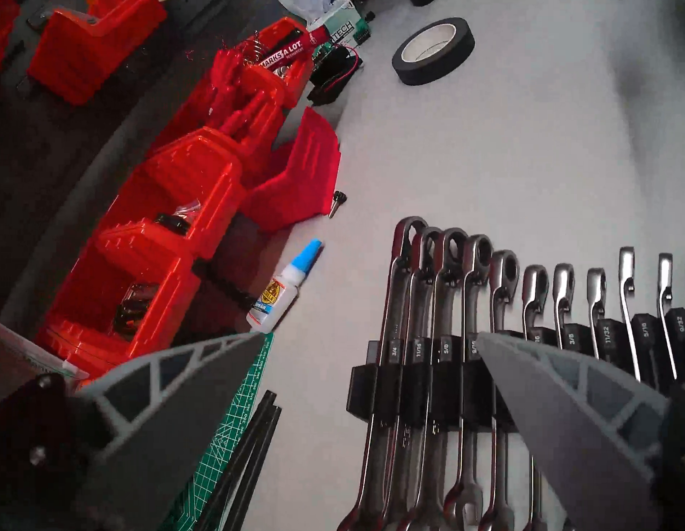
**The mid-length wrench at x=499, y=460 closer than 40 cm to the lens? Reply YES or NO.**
YES.

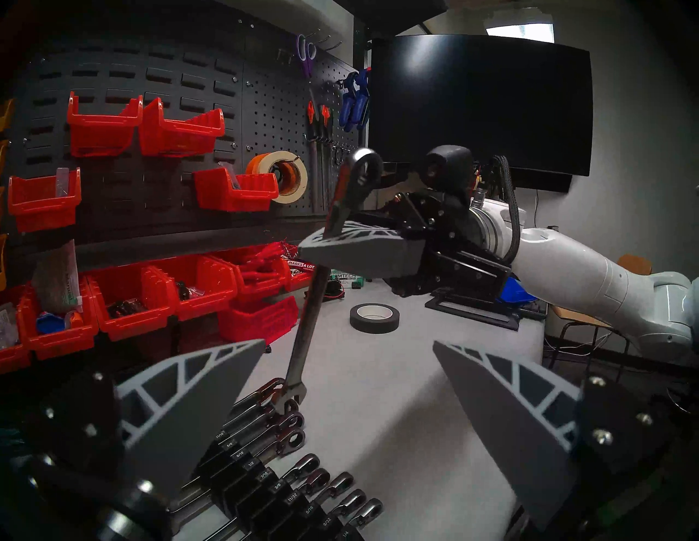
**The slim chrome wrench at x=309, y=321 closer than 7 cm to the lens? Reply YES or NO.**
NO.

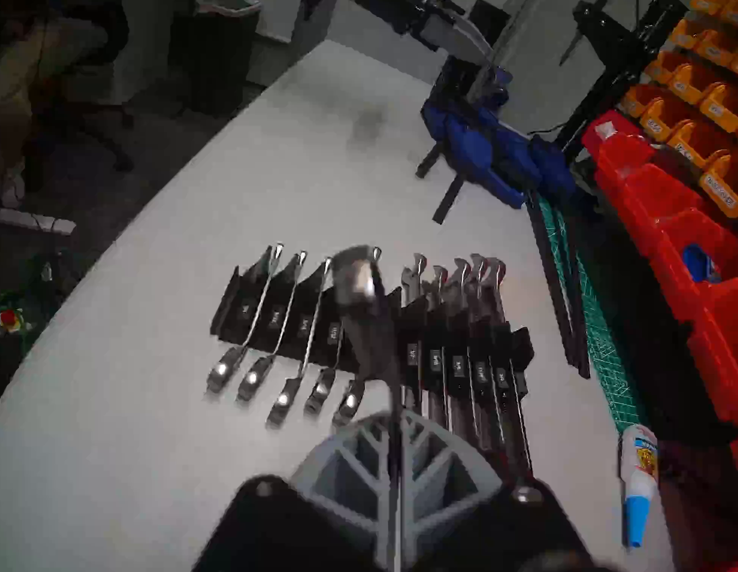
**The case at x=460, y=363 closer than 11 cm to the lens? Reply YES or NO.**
NO.

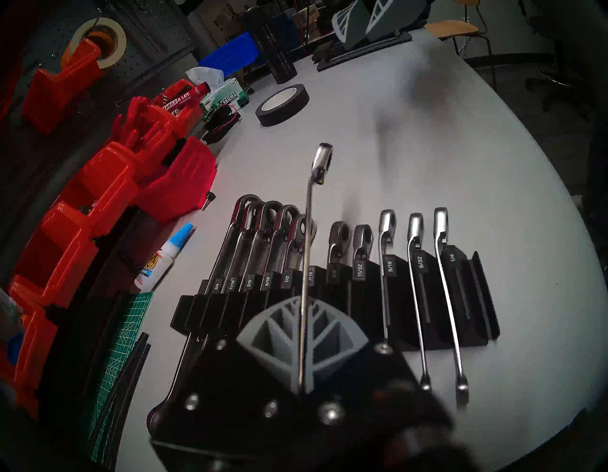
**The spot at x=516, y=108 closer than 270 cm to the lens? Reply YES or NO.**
YES.

